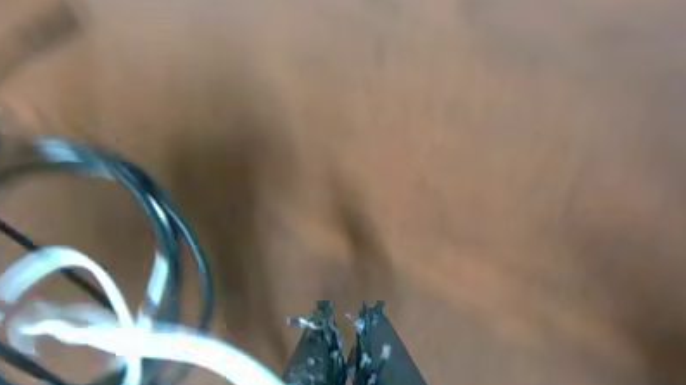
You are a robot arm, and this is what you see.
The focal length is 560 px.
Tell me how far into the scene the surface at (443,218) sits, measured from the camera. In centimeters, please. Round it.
37 cm
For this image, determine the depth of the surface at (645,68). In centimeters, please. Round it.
41 cm
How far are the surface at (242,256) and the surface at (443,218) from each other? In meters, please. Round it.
0.14 m
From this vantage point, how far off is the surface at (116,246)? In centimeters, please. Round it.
40 cm
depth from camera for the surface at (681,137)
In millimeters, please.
373 mm
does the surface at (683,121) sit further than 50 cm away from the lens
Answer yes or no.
no
